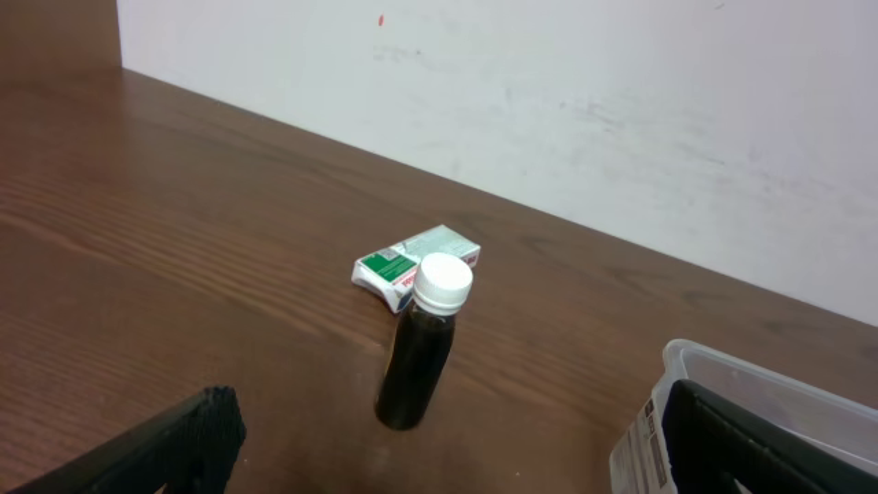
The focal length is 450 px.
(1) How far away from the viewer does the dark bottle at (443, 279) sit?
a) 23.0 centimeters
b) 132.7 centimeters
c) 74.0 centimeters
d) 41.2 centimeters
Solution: a
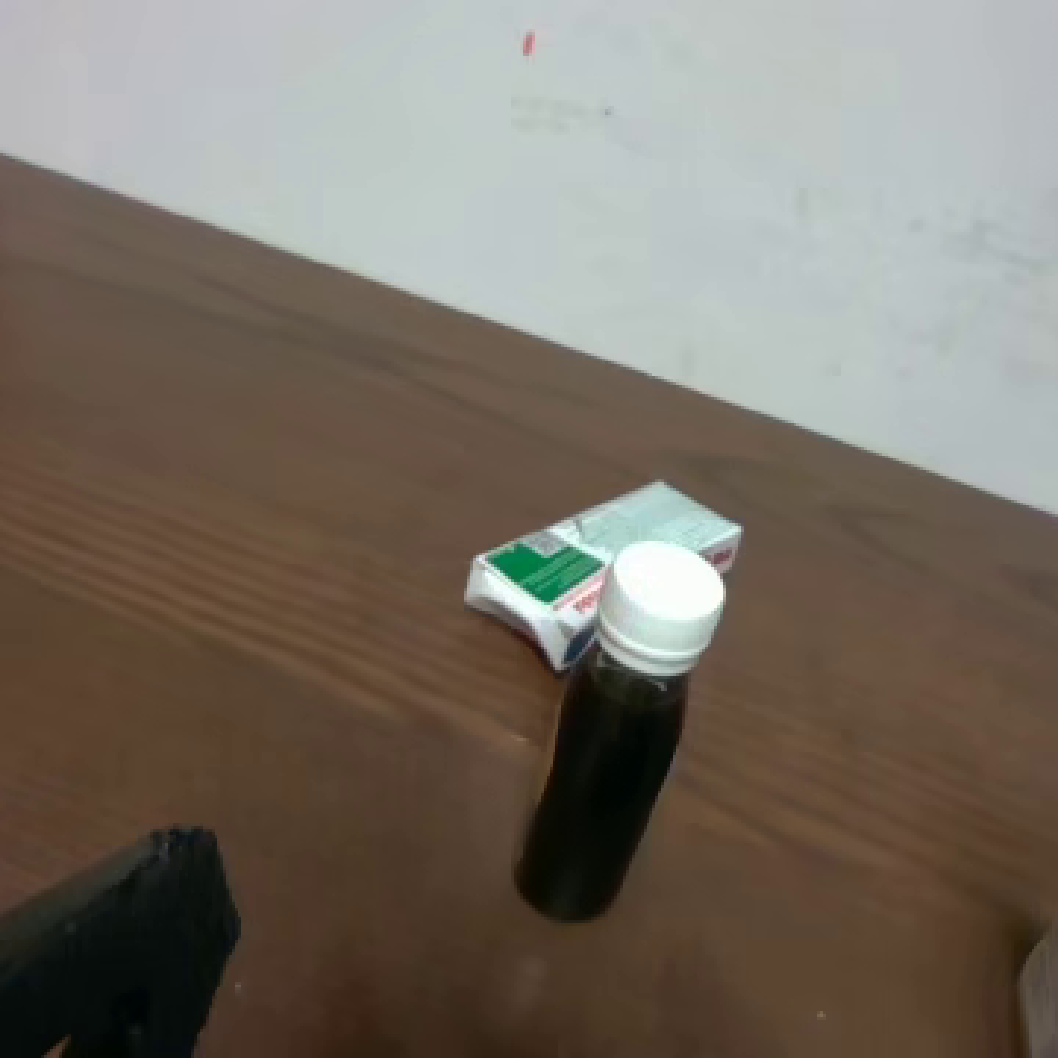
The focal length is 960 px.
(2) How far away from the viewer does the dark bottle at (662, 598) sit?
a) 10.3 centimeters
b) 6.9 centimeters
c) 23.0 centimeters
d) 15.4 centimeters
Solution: c
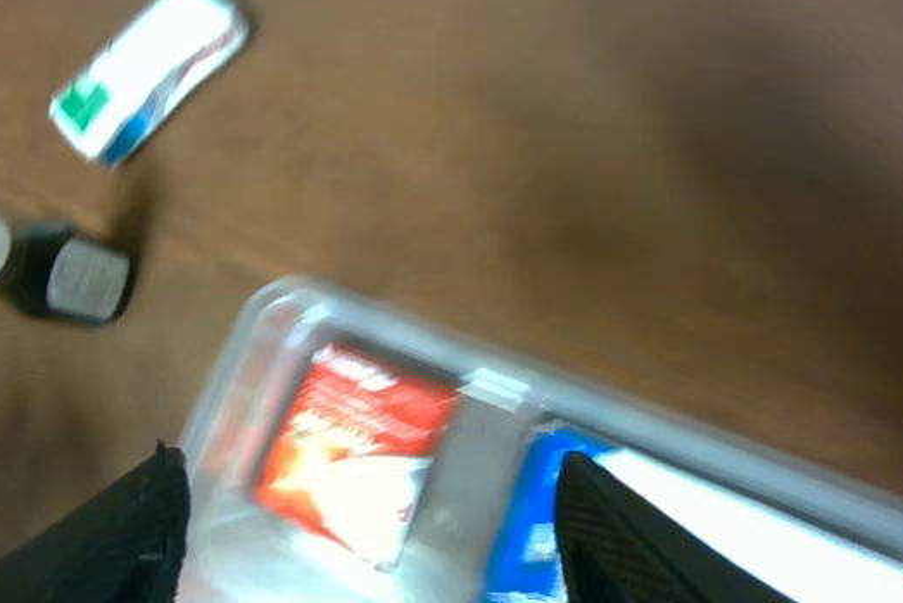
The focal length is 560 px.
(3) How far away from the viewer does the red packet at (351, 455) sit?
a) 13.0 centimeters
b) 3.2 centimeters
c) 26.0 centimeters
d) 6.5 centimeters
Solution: c
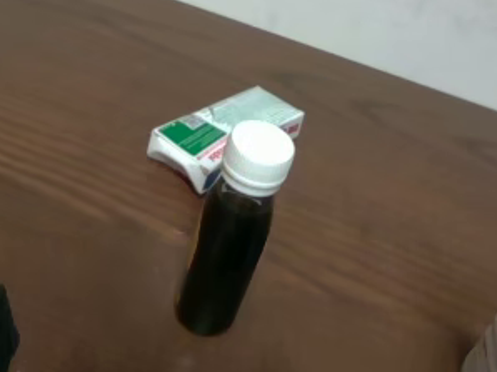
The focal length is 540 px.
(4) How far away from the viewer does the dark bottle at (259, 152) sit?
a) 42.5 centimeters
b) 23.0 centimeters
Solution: b
